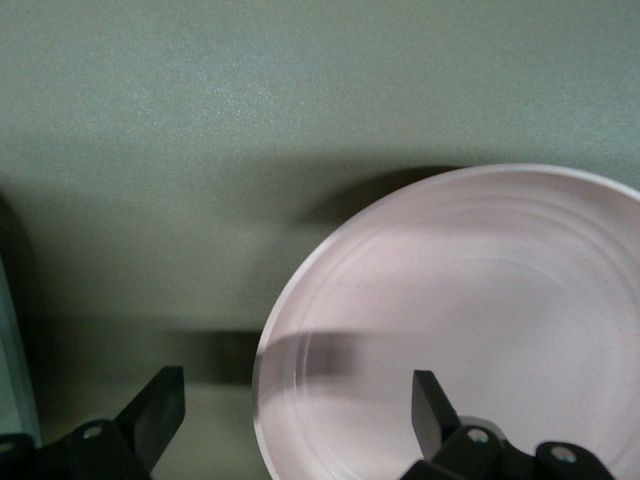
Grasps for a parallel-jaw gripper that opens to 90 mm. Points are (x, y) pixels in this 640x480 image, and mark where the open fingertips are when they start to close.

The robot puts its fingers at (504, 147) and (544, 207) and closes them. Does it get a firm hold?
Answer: No

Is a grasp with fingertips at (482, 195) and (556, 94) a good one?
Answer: No

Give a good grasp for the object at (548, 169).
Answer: [[543, 203], [560, 137]]

